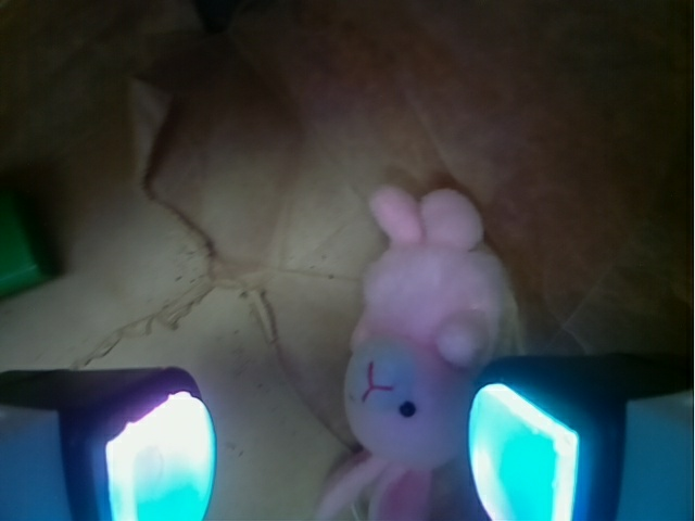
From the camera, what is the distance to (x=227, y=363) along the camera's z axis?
122mm

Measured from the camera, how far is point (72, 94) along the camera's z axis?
12.3cm

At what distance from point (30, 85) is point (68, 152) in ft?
0.098

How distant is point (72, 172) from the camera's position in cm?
12.4

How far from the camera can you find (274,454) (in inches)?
4.68

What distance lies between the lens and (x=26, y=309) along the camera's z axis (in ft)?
0.385

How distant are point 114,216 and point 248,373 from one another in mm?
73

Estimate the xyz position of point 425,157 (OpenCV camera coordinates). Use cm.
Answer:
(3.3, -3.7, 12.2)

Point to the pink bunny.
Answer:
(417,375)

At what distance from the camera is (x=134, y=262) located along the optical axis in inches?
4.86

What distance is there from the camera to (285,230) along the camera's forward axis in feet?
0.420

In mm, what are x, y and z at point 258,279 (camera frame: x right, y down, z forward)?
(-25, 5, 126)

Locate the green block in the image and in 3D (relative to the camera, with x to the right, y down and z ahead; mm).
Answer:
(21, 243), at (-97, -7, 105)

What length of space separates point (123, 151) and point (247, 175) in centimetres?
4.7

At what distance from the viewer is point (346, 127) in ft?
0.414

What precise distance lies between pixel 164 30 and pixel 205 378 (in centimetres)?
12.5
